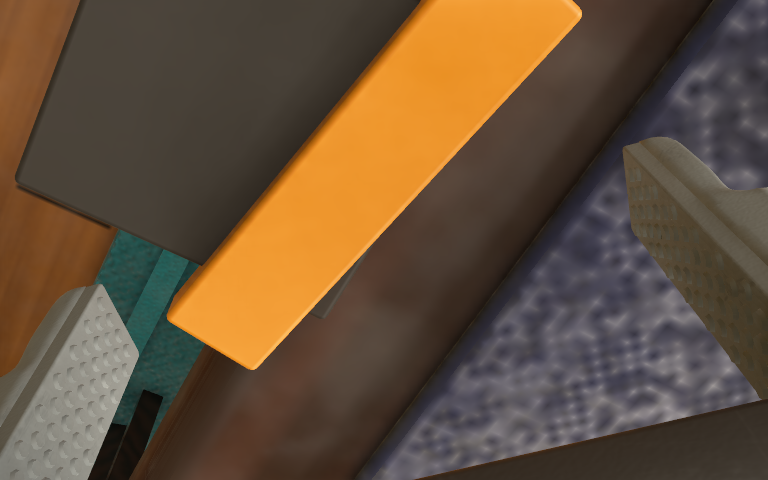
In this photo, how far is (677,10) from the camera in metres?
0.218

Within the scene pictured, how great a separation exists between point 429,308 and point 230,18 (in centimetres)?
13.5

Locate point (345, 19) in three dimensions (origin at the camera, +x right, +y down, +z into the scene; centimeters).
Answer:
(-0.9, -5.1, 16.6)

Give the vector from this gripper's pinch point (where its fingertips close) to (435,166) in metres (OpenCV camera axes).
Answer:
(0.016, -0.022, 0.025)

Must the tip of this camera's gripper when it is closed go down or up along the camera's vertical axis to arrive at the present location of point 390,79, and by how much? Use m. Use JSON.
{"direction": "up", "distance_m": 0.041}

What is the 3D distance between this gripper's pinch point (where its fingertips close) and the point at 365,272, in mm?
104

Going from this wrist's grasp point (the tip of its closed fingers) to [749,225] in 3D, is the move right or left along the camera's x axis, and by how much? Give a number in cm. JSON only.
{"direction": "right", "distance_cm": 5.8}

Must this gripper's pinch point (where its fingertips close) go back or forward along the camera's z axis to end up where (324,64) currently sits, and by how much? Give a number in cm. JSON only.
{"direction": "forward", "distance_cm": 1.8}

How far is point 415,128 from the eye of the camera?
173 mm

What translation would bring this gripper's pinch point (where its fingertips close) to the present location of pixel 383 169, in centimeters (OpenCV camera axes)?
(0.4, -2.1, 2.5)

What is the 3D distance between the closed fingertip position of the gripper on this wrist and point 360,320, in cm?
11.6

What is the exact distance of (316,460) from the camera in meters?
0.297

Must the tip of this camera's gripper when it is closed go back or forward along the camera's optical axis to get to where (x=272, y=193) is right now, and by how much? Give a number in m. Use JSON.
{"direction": "forward", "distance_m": 0.027}

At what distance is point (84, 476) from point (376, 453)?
0.569 feet

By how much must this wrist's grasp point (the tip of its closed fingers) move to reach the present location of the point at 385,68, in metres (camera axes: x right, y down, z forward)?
(0.004, -0.043, 0.013)

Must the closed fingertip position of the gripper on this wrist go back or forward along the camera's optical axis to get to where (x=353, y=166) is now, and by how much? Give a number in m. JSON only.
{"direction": "forward", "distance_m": 0.024}

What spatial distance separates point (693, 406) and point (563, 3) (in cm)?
18.2

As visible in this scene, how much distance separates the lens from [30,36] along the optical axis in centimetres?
92.8

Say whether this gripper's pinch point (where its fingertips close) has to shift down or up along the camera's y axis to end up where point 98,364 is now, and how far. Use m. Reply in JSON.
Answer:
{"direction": "down", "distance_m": 0.021}

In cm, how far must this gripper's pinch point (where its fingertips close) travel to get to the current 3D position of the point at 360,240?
3.4
